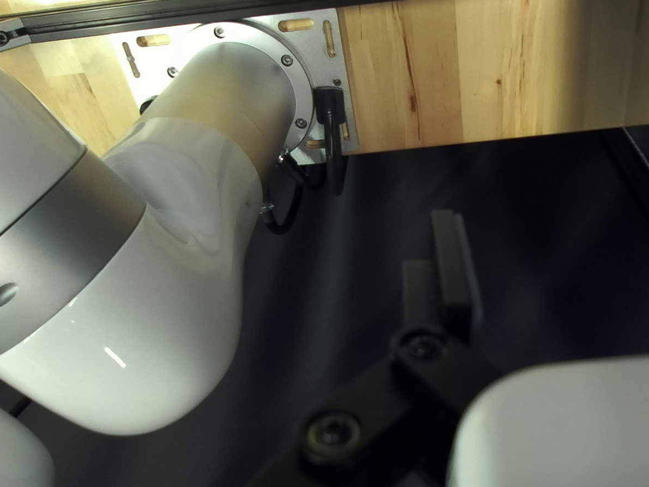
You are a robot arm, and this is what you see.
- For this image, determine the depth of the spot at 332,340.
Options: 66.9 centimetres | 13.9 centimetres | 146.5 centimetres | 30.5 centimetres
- 66.9 centimetres
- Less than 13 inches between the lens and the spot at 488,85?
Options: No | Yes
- No
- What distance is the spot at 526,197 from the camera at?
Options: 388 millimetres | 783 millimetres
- 783 millimetres
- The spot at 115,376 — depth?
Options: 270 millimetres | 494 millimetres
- 270 millimetres
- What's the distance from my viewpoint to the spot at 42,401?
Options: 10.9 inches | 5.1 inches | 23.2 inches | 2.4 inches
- 10.9 inches
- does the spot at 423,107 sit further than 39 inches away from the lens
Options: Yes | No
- No
